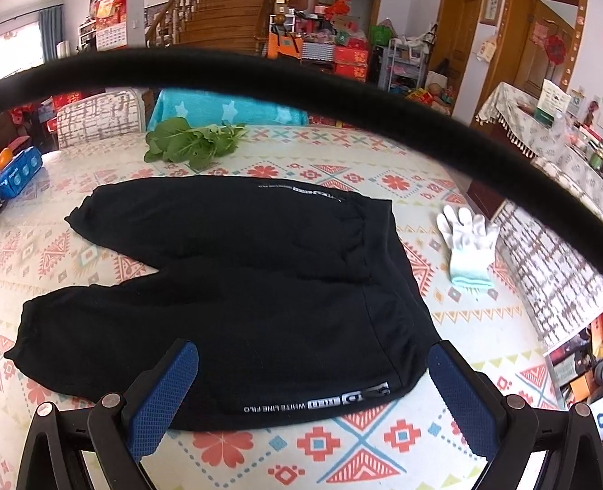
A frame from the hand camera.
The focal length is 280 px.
- farther one between the point at (355,36) and the white glove: The point at (355,36).
- measured depth of the point at (396,336): 0.266 meters.
- camera depth of the point at (360,269): 0.319 meters.
